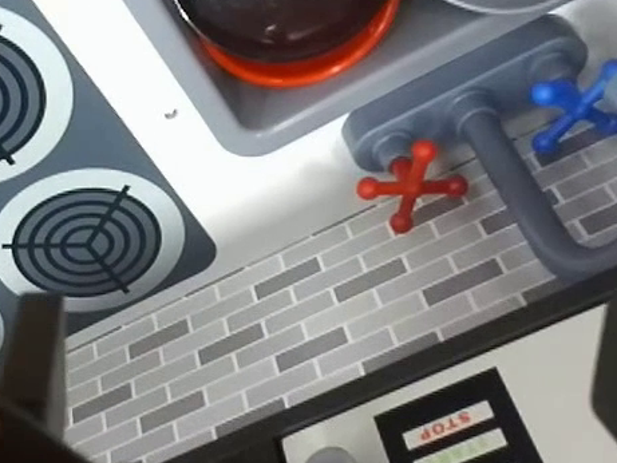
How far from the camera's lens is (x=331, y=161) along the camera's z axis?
22.97 inches

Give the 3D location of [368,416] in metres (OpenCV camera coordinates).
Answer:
(0.022, 0.070, 0.379)

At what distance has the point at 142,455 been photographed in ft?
1.856

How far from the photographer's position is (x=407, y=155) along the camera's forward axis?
0.544m

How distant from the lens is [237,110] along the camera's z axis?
549 millimetres

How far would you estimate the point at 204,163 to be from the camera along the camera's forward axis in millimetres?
562

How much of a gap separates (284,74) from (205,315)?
16.1 centimetres

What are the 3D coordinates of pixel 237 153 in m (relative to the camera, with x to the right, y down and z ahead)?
(-0.041, -0.045, 0.560)

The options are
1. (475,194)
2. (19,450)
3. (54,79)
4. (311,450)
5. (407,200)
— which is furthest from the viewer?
(475,194)

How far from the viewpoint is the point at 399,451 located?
36.7cm

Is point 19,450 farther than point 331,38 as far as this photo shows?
No

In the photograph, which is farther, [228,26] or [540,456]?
[228,26]

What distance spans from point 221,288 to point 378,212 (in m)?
0.108

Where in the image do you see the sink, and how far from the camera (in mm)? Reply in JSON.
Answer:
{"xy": [241, 126], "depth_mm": 550}

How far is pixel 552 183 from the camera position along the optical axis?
1.899 feet

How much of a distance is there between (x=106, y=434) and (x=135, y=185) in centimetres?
15.4

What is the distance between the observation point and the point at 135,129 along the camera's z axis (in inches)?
20.98

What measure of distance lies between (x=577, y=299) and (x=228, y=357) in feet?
0.844
